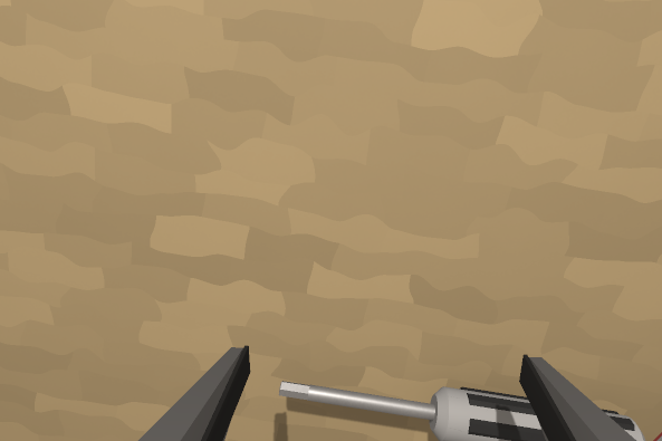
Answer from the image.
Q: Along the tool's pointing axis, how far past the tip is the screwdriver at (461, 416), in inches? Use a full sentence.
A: The forward offset of the screwdriver at (461, 416) from the gripper's fingertips along the gripper's pointing direction is 0.9 inches.
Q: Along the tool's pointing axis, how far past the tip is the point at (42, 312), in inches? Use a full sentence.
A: The forward offset of the point at (42, 312) from the gripper's fingertips along the gripper's pointing direction is 1.5 inches.
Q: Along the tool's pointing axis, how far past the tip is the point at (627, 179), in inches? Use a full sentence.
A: The forward offset of the point at (627, 179) from the gripper's fingertips along the gripper's pointing direction is 1.6 inches.
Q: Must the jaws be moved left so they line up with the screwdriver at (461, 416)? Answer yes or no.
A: no
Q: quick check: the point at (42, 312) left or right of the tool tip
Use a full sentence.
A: With respect to the fingers, the point at (42, 312) is located on the left.
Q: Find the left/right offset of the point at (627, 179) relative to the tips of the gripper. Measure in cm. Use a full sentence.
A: Measured sideways from the fingers, the position of the point at (627, 179) is 7.7 centimeters to the right.
